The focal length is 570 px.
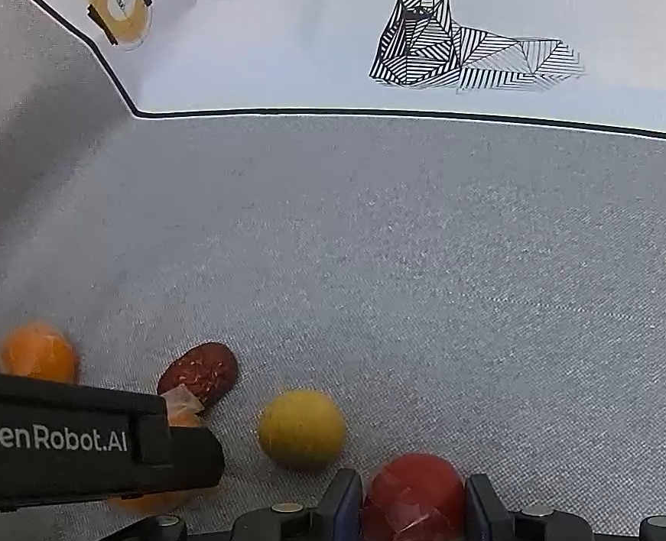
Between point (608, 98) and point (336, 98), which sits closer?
point (608, 98)

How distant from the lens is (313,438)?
0.561ft

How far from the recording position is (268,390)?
0.680 feet

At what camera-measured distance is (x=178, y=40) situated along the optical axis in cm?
38.7

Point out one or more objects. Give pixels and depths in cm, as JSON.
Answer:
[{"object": "red wrapped fruit", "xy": [414, 513], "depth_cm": 12.2}, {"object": "yellow fruit", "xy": [301, 429], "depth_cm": 17.2}]

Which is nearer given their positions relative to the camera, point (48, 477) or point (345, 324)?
point (48, 477)

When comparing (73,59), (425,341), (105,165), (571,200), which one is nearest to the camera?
(425,341)

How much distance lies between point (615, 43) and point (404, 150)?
151 mm

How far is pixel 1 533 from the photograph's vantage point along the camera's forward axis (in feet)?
0.628

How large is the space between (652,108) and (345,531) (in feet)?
0.882

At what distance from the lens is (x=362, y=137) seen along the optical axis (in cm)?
29.5

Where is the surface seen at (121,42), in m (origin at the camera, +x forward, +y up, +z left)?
(0.342, 0.153, 0.142)

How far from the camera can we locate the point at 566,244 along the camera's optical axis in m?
0.219

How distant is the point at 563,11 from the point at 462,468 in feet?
0.928

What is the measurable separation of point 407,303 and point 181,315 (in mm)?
98

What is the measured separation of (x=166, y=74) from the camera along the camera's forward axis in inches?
14.68

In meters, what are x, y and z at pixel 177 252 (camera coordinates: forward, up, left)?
(0.270, 0.010, 0.075)

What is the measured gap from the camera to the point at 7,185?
0.278m
